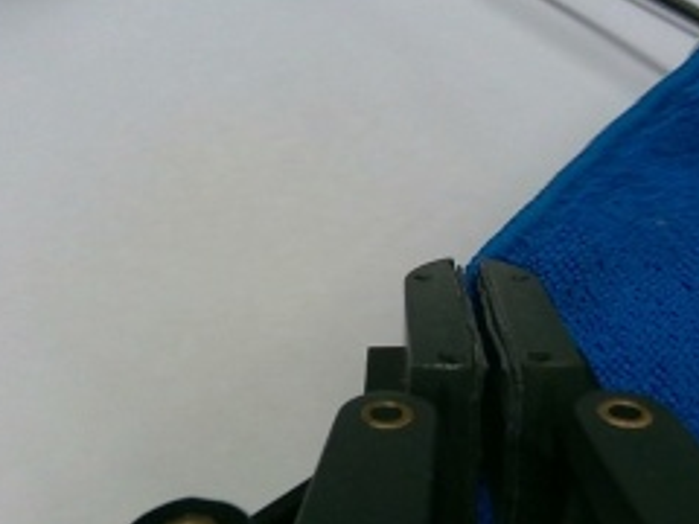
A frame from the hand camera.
Assess if point (295, 114) is at a larger distance from the camera than point (138, 27). Answer: No.
Assess if point (613, 516) is at a larger distance from the camera than point (316, 45). Answer: No.
Tell me how far into the scene point (490, 152) sits, measured from the camera. Report lengths in inches. Use a full sentence. Answer: From the lens, point (490, 152) is about 7.4 inches away.
Work out how far point (147, 347) is from the camera's viewpoint. Report lengths in inches. Use a full sentence. Answer: Point (147, 347) sits 6.9 inches from the camera.
What's the camera depth reading for point (266, 347)? Report lengths in inches. Use a full sentence. Answer: The z-distance from the camera to point (266, 347) is 6.6 inches.
What is the true 3D distance from point (295, 114) to point (266, 347)? Report lengths in inches. Use a full sentence. Answer: A straight line from point (295, 114) to point (266, 347) would be 3.3 inches long.
